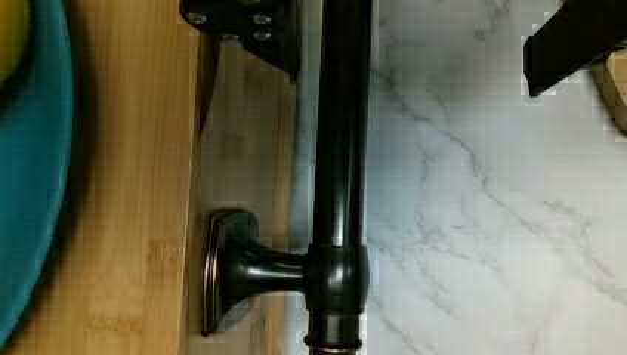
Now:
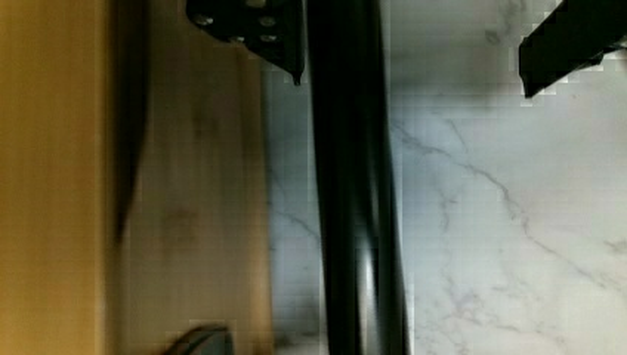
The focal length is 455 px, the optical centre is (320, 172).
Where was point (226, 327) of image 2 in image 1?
[253, 214]
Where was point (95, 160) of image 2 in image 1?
[191, 89]
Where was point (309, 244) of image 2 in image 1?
hidden
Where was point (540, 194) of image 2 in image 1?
[499, 160]
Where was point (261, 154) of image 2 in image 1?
[293, 109]
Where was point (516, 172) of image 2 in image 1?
[483, 142]
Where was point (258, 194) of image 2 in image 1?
[287, 138]
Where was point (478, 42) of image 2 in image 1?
[468, 38]
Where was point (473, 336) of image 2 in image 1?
[433, 259]
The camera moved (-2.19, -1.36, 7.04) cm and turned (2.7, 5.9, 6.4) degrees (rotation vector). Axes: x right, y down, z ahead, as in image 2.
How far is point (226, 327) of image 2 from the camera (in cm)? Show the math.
Same point in image 1: (253, 214)
Lens distortion: small
With the camera's turn undone = (253, 214) rotated by (-2.7, -5.9, -6.4) degrees = (210, 247)
Disparity in y = 247 − 327 = -80 px
Pixels from centre = 247 − 172 = 75 px
Depth = (focal length × move down − pixels from centre × move ahead) ÷ disparity = (455 × (-1.36) − 75 × 7.04) ÷ (-80) = (-618.8 − 528) ÷ (-80) = -1146.8 ÷ (-80) = 14.3 cm
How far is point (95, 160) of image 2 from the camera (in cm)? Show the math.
Same point in image 1: (191, 89)
Lens distortion: small
With the camera's turn undone = (191, 89) rotated by (-2.7, -5.9, -6.4) degrees = (132, 126)
Disparity in x = 132 − 95 = 37 px
Pixels from centre = 132 − 320 = -188 px
Depth = (focal length × move right − pixels from centre × move ahead) ÷ disparity = (455 × (-2.19) − (-188) × 7.04) ÷ 37 = (-996.45 − (-1323.52)) ÷ 37 = 327.07 ÷ 37 = 8.8 cm
